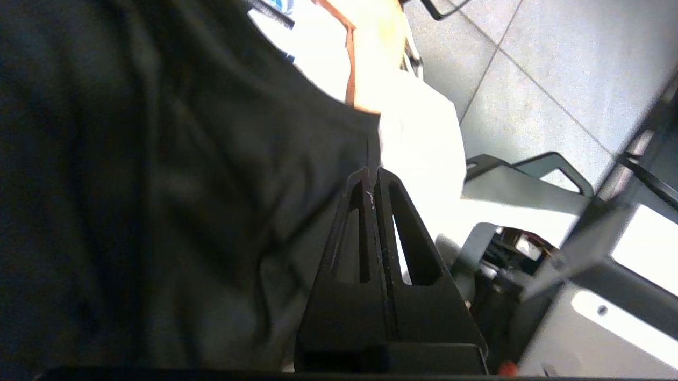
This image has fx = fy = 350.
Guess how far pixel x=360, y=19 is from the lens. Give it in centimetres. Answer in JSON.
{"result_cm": 25.1}
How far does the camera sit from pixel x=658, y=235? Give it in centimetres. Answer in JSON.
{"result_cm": 26.9}
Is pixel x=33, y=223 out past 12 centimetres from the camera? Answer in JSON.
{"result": true}
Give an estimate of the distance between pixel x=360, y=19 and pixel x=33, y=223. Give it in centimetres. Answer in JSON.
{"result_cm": 23.7}
